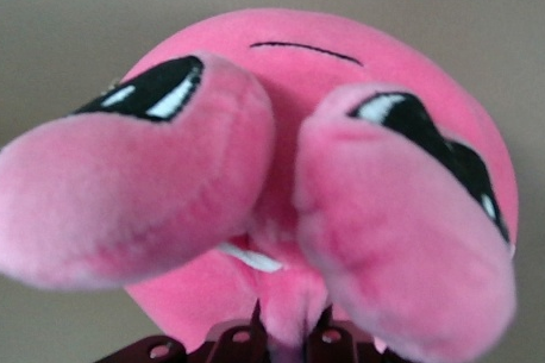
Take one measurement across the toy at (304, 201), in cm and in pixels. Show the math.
True size ~ 9.7 cm
Edge pixels: (85, 105), (515, 294)
Size in pixels = sqrt((515 - 85)**2 + (294 - 105)**2) = 470 px
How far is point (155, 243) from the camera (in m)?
0.09
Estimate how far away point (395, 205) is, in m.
0.09
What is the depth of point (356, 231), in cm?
9.2
